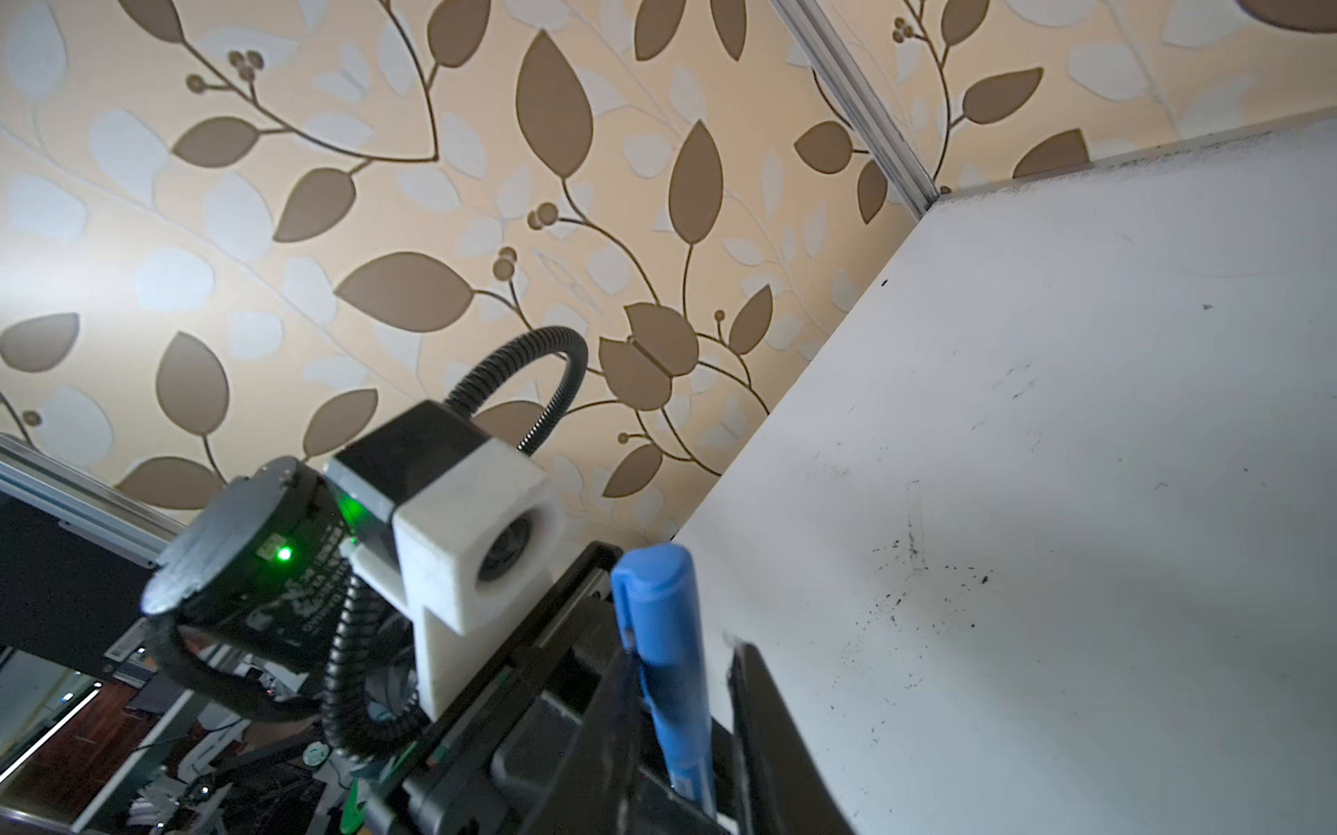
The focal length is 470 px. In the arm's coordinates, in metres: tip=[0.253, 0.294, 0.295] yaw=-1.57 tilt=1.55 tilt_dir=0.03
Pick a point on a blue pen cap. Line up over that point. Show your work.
Blue pen cap: pixel (657, 601)
Going straight down, the gripper lands at: (679, 671)
Offset right in the picture ~ 0.014 m, ignoring height (the point only appears left of the landing spot because of the viewpoint)
Offset up in the picture ~ -0.004 m
Picture right, in the arm's axes = (cos(yaw), sin(yaw)) = (cos(-1.57), sin(-1.57)) = (0.001, -1.000)
Picture up, in the arm's axes = (-sin(yaw), cos(yaw)) = (1.000, 0.001)
Move = offset right * picture right + offset up * picture up = 0.014 * (0.001, -1.000) + (-0.004) * (1.000, 0.001) = (-0.004, -0.014) m
Target = tip + move = (0.253, 0.294) + (-0.004, -0.014) = (0.249, 0.280) m
Distance to move = sqrt((-0.004)**2 + (-0.014)**2) = 0.015 m
Lined up before the move (within 0.02 m)? 0.015 < 0.02, so yes
